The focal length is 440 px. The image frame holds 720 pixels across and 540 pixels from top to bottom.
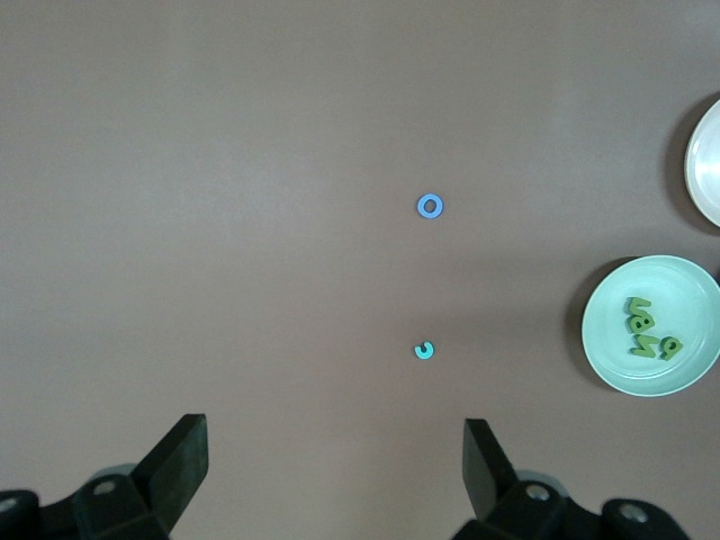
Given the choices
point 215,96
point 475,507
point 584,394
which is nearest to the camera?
point 475,507

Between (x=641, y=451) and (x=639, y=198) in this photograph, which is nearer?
(x=639, y=198)

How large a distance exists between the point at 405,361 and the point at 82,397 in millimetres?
479

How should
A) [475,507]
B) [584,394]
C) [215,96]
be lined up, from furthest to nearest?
[584,394], [215,96], [475,507]

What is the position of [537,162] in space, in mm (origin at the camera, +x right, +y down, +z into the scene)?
(237, -153, 591)

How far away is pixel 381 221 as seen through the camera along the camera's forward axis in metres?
0.603

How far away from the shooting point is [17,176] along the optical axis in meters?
0.601

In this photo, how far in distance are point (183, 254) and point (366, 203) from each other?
26.6 cm

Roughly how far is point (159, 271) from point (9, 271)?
0.216 metres

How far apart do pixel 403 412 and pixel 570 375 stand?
24.8cm

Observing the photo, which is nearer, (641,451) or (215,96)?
(215,96)

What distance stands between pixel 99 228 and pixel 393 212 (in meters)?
0.413

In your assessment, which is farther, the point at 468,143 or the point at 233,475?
the point at 233,475

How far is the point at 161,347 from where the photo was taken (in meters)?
0.628

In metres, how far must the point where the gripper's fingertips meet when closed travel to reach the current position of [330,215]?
0.463

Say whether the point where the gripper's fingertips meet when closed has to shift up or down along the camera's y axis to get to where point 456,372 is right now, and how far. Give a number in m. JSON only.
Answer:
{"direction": "down", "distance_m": 0.079}

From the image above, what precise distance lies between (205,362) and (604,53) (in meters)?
0.695

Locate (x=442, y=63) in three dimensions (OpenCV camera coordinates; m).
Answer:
(0.105, -0.281, 0.577)

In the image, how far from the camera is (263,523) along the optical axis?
0.661m

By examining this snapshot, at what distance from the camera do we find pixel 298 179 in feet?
1.961

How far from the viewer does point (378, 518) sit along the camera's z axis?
2.157ft

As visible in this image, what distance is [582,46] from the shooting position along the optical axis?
57.3 centimetres

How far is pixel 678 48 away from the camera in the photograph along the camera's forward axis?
57.2 cm

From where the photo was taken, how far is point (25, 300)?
24.48 inches

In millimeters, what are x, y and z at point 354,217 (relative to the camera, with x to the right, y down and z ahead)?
(-12, -79, 603)

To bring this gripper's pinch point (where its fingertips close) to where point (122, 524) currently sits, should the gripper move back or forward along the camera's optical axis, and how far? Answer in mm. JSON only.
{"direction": "back", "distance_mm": 77}

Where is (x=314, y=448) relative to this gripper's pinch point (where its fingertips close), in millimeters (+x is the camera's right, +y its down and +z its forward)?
(-63, 195, 481)
